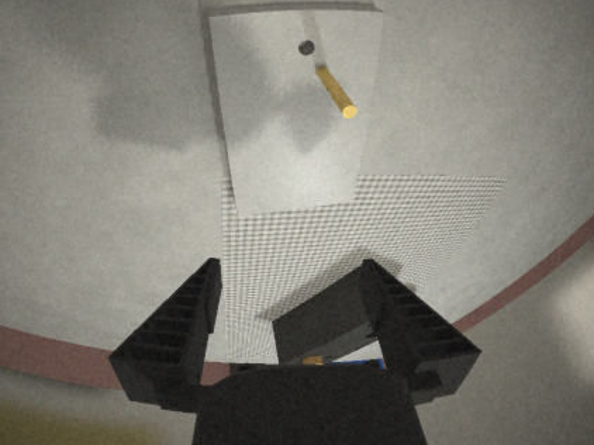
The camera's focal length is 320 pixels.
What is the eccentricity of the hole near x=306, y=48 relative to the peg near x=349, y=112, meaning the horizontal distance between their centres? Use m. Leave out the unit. 0.021
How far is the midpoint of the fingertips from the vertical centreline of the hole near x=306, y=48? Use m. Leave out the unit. 0.075
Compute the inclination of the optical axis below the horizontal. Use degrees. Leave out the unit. 38
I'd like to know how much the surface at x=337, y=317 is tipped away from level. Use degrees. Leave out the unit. 90
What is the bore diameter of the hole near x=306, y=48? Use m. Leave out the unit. 0.011
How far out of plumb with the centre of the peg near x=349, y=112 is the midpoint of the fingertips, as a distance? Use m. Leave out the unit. 0.066
